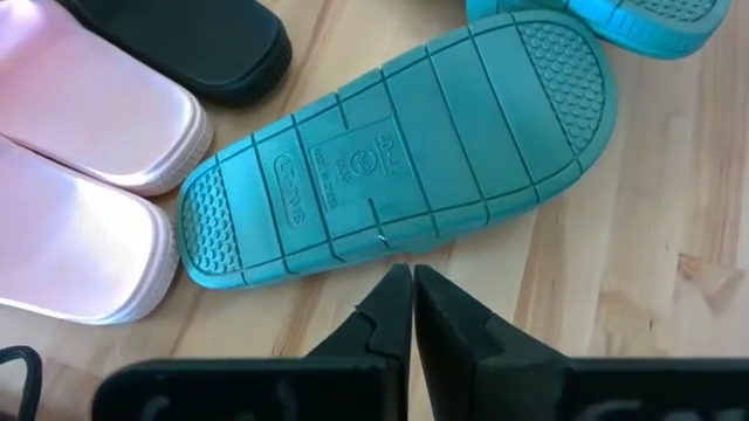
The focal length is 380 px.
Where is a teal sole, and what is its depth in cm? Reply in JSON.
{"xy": [425, 153], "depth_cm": 18.0}
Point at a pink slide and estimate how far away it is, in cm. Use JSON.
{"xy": [87, 239], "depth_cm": 20.2}
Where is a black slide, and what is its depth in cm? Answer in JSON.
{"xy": [214, 42], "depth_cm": 23.9}
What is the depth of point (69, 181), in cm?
21.2
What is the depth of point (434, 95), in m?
0.183
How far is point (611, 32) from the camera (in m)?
0.194
